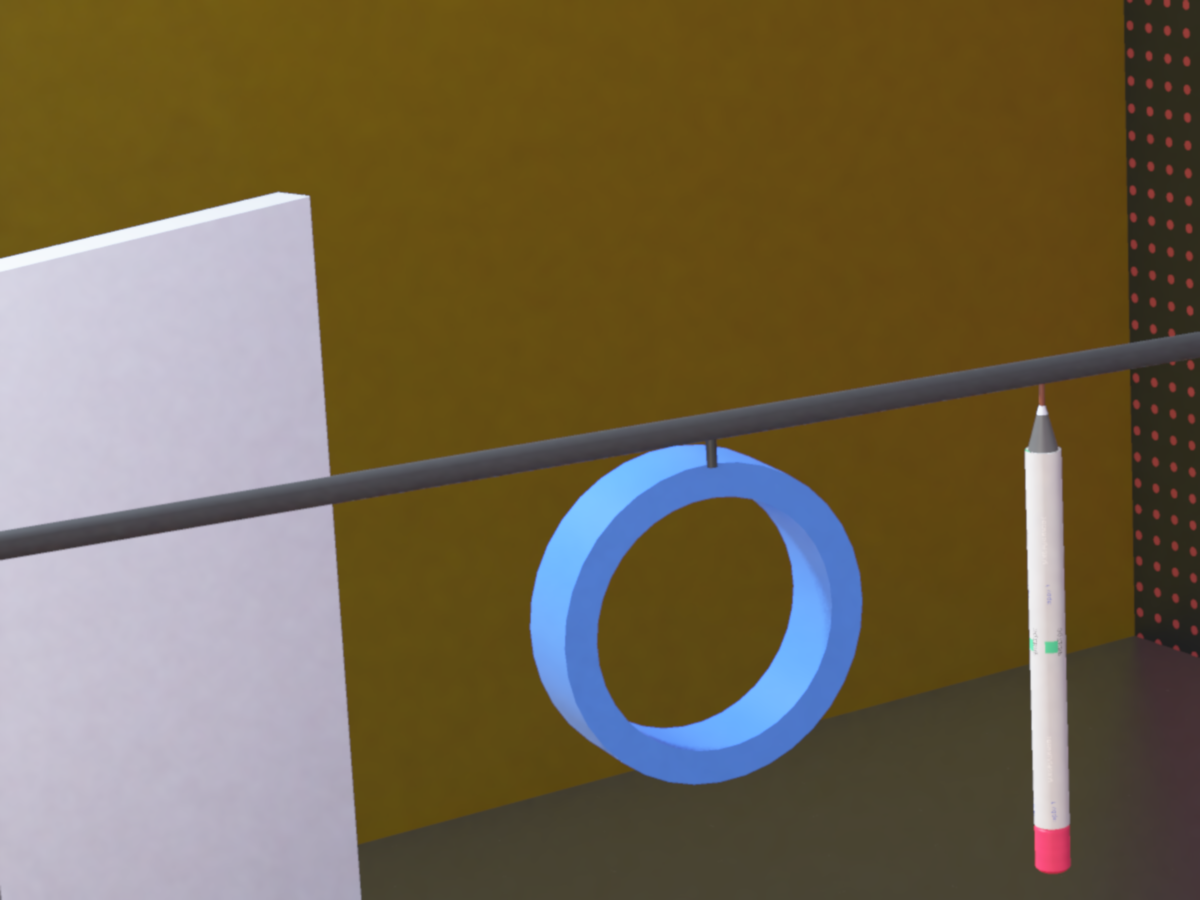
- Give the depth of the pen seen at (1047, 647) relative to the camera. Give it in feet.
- about 4 feet
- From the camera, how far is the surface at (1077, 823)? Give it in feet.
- about 15 feet
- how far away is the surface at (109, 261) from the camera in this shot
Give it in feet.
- about 5 feet
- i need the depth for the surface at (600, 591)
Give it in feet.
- about 3 feet
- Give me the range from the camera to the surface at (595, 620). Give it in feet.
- about 3 feet
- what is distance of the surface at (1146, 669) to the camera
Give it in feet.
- about 16 feet
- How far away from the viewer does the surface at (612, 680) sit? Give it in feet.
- about 15 feet
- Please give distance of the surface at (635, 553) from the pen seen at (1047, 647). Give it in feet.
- about 12 feet
